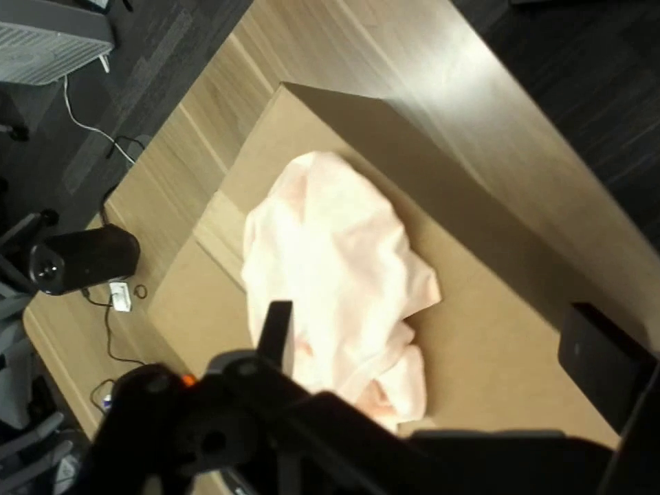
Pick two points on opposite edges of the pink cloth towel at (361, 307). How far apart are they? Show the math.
Real size ≈ 21.2 cm
Opposite edges: (254, 209), (423, 364)
Size in pixels = √((423 − 254)² + (364 − 209)²) = 229 px
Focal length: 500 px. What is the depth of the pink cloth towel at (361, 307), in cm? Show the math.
Depth = focal length × real size ÷ size in pixels = 500 × 21.2 ÷ 229 = 46.3 cm
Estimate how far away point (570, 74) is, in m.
1.25
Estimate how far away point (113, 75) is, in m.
2.03
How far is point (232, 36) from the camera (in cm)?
83.1
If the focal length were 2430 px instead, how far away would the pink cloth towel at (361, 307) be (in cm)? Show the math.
Depth = focal length × real size ÷ size in pixels = 2430 × 21.2 ÷ 229 = 225.0 cm
